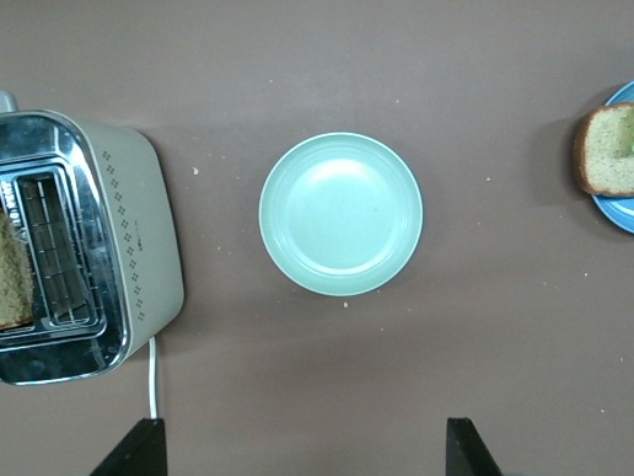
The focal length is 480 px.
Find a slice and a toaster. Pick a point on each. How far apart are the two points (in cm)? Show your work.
Slice: at (608, 171), depth ≈ 55.5 cm
Toaster: at (79, 186), depth ≈ 41.8 cm
Offset across the image ≈ 54.7 cm
Depth offset = 55.5 - 41.8 = 13.7 cm
Total distance = sqrt(offset across the image^2 + depth offset^2) = sqrt(54.7^2 + 13.7^2) = 56.4 cm
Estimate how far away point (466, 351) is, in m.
0.630
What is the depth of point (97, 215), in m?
0.424
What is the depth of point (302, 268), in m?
0.600
